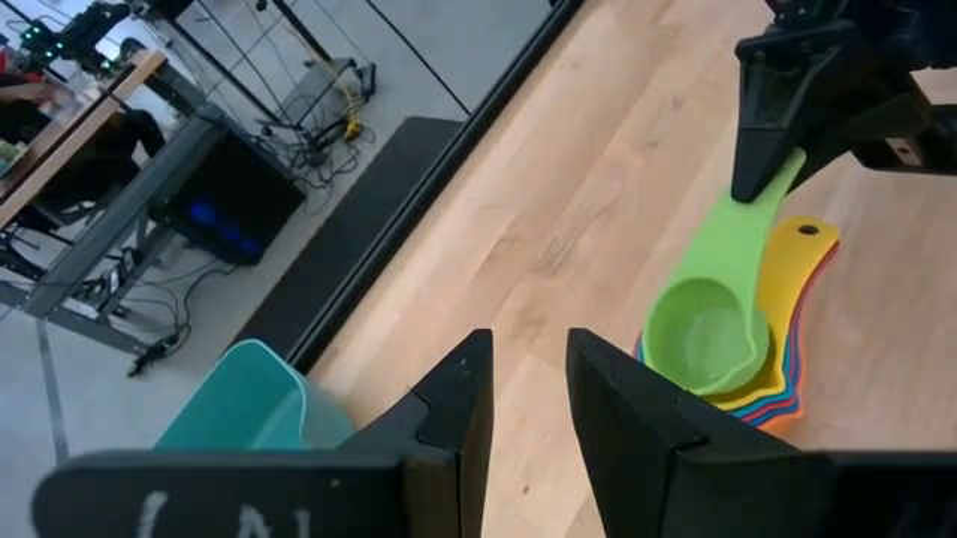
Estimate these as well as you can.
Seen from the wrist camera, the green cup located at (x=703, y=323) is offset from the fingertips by 0.110 m right.
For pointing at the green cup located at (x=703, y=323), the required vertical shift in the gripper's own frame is down.
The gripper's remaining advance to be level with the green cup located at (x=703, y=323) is 0.142 m.
